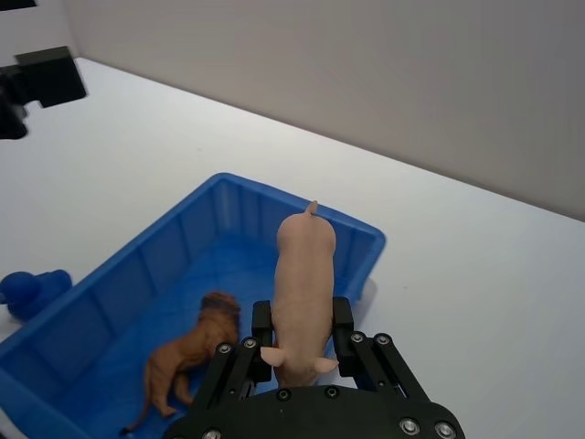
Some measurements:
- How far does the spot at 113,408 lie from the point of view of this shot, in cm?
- 26.0 centimeters
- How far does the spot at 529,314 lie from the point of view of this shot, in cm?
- 33.4 centimeters
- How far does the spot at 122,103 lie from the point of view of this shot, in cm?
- 63.4 centimeters
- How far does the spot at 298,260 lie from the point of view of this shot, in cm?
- 16.5 centimeters
